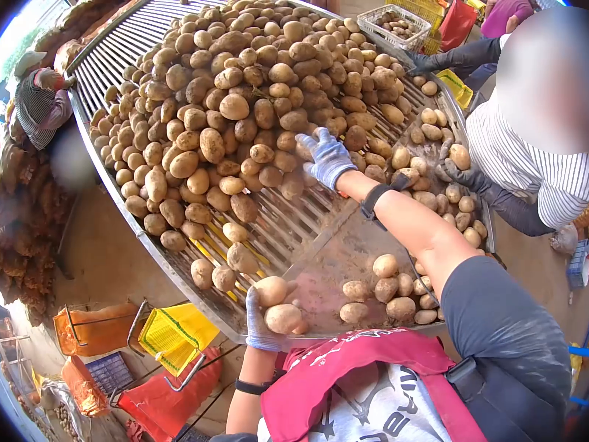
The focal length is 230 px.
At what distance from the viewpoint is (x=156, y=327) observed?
0.672 m

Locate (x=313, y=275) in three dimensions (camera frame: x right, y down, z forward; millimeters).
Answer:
(45, 131, 530)

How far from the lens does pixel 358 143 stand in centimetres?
52.7

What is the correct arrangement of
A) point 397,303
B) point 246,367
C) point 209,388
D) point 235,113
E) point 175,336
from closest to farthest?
point 246,367 < point 235,113 < point 397,303 < point 175,336 < point 209,388

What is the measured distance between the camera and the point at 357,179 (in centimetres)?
39.1

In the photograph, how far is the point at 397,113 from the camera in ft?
1.785

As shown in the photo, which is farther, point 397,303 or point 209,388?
point 209,388

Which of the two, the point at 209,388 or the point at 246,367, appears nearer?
the point at 246,367

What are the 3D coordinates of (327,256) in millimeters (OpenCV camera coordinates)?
(80, 84, 533)

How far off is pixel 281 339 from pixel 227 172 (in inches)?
14.85

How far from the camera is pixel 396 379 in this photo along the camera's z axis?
0.557 ft

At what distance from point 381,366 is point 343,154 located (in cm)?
38.5

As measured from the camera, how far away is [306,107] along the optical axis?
0.505 meters

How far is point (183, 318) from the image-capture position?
66.3 cm

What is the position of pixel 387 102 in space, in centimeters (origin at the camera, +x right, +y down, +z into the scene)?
(27.8, -35.7, 57.1)

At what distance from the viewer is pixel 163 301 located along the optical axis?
4.361ft

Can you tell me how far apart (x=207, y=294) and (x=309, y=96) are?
55.5 cm

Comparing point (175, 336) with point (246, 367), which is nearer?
point (246, 367)

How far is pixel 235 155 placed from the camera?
535 mm

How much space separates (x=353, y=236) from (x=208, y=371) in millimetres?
1216

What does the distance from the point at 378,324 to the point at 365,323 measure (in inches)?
1.38

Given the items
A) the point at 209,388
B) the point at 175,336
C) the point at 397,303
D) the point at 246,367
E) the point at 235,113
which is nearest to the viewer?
the point at 246,367

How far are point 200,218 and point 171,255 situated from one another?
5.95 inches
